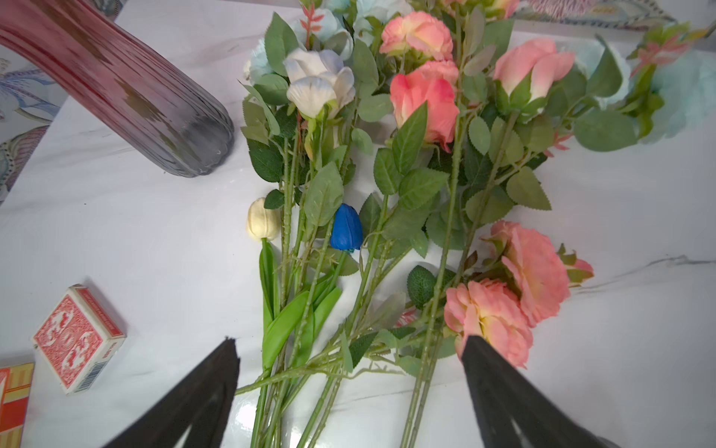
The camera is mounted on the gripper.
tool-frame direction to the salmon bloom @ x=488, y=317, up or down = down
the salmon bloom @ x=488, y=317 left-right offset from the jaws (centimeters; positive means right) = 9.9
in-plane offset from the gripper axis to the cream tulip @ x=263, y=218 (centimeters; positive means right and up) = (-9.3, -3.2)
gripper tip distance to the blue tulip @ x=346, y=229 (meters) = 0.152
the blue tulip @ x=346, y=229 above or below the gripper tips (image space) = above
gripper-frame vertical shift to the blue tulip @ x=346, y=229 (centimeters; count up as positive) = -3.2
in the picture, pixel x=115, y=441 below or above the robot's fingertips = below
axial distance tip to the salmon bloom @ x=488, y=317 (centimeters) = 6.9
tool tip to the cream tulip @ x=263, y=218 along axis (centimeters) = 16.9
